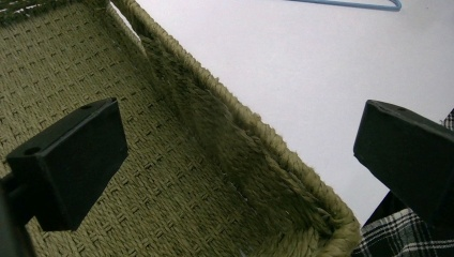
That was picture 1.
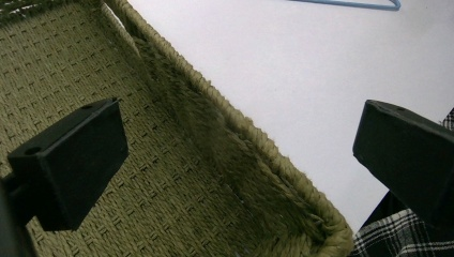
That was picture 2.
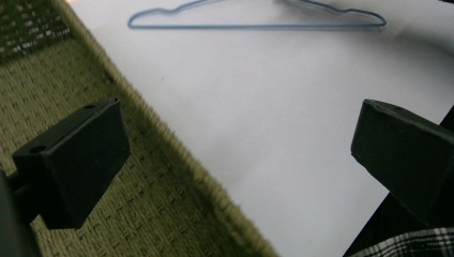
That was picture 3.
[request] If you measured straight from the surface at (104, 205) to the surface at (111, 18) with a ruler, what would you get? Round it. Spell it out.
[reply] Twenty-eight centimetres
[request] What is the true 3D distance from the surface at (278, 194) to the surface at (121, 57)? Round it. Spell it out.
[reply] Twenty-six centimetres
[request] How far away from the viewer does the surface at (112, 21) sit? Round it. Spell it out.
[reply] Thirty-five centimetres
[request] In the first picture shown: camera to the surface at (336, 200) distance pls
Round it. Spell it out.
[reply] Eight centimetres
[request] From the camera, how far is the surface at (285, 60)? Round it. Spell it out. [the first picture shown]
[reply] Twenty-eight centimetres
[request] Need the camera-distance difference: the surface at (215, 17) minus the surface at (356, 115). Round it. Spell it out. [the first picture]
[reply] Six centimetres
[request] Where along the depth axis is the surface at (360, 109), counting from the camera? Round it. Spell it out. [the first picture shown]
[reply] Twenty-five centimetres
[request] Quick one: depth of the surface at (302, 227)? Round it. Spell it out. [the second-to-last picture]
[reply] Ten centimetres
